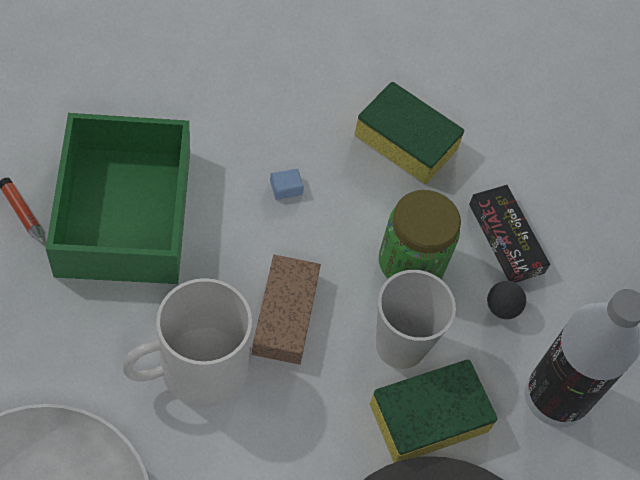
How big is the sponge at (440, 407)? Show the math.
Actual size ≈ 10.7 cm
Endpoints: (380, 428), (485, 392)
Apparent size = √((485 − 380)² + (428 − 392)²) = 111 px
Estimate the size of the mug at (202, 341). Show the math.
Actual size ≈ 9.1 cm
Endpoints: (157, 322), (248, 361)
Apparent size = √((248 − 157)² + (361 − 322)²) = 99 px
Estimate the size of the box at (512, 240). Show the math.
Actual size ≈ 10.7 cm
Endpoints: (485, 191), (532, 277)
Apparent size = √((532 − 485)² + (277 − 191)²) = 98 px
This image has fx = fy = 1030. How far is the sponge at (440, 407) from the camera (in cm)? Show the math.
Depth = focal length × actual size / apparent size = 1030 × 10.7 / 111 = 99.3 cm
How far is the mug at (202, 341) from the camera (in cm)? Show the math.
Depth = focal length × actual size / apparent size = 1030 × 9.1 / 99 = 94.7 cm
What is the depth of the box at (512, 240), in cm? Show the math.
Depth = focal length × actual size / apparent size = 1030 × 10.7 / 98 = 112.5 cm
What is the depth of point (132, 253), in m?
1.003
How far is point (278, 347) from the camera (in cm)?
100.3
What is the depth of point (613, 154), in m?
1.192
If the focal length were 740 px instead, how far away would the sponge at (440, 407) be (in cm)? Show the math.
Depth = focal length × actual size / apparent size = 740 × 10.7 / 111 = 71.3 cm
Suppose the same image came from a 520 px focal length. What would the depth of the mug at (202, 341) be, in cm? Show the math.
Depth = focal length × actual size / apparent size = 520 × 9.1 / 99 = 47.8 cm
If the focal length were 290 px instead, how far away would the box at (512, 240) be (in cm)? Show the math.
Depth = focal length × actual size / apparent size = 290 × 10.7 / 98 = 31.7 cm
